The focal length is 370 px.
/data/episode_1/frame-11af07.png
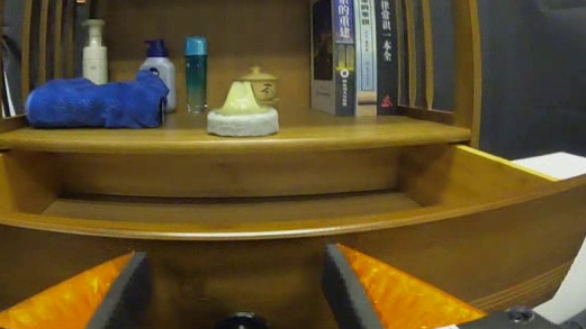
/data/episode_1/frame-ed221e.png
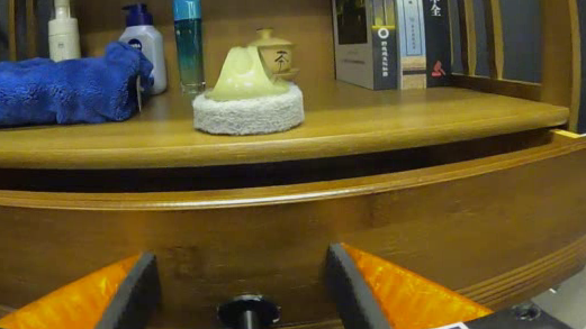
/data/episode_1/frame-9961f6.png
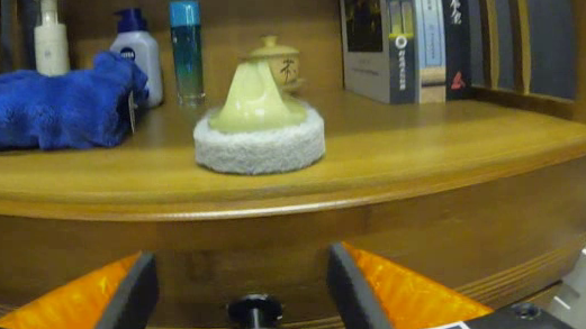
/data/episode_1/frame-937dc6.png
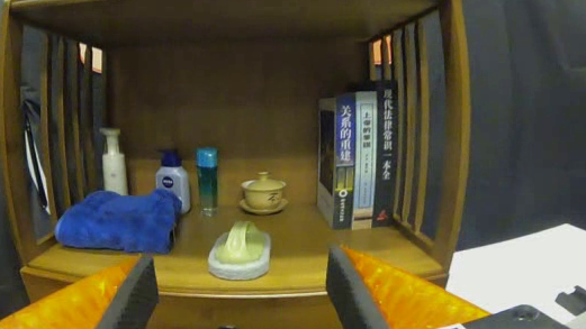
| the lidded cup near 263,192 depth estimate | 68.7cm. |
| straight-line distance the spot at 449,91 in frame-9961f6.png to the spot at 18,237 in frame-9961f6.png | 41.8cm. |
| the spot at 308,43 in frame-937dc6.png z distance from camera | 72.5cm. |
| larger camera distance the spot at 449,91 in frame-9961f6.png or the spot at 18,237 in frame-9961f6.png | The spot at 449,91 in frame-9961f6.png. |
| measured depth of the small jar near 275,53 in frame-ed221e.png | 46.7cm. |
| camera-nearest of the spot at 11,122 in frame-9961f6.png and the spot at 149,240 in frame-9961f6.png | The spot at 149,240 in frame-9961f6.png. |
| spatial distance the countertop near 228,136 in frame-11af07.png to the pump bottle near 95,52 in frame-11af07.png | 37.9cm. |
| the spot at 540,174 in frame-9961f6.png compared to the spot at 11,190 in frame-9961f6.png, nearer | The spot at 11,190 in frame-9961f6.png. |
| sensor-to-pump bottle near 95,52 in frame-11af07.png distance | 54.9cm. |
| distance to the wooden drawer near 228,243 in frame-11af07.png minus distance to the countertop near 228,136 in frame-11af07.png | -20.5cm. |
